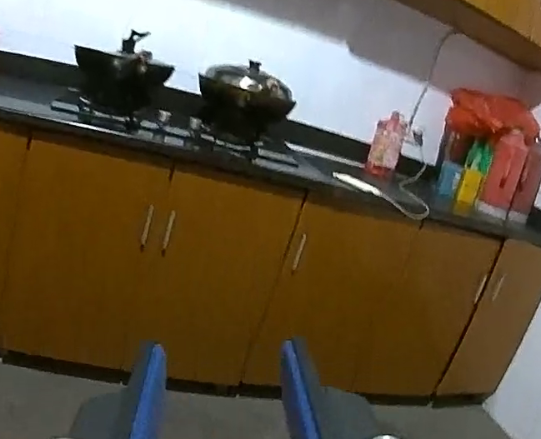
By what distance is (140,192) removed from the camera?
128.2 centimetres

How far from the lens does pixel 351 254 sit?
1518 mm

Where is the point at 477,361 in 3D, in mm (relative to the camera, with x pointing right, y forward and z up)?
(827, 1860, -551)

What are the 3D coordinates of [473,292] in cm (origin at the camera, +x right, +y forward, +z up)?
(73.1, 172.1, -25.7)

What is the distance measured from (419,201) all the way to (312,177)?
42.2 cm

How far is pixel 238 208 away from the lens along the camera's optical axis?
1.372 metres

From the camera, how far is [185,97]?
1.768 m

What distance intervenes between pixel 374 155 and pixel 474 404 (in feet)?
3.810

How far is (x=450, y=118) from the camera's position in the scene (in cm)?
203.2

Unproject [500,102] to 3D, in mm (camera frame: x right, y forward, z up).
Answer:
(998, 2015, 504)

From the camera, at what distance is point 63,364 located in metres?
1.419

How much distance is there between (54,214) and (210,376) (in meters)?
0.694

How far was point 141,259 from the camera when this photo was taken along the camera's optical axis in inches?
52.76

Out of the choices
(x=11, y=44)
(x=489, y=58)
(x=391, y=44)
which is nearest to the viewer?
(x=11, y=44)

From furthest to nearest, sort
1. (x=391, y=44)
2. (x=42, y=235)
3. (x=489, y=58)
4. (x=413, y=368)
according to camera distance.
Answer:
(x=489, y=58) → (x=391, y=44) → (x=413, y=368) → (x=42, y=235)

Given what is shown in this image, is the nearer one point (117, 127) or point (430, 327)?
point (117, 127)

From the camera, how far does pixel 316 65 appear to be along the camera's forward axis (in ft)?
6.190

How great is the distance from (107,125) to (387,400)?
139.5 cm

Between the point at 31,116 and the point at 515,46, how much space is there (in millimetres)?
1821

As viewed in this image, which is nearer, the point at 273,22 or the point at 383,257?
the point at 383,257

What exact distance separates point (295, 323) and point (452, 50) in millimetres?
1352

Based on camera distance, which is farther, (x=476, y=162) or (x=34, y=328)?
(x=476, y=162)

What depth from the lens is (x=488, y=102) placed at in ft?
6.616
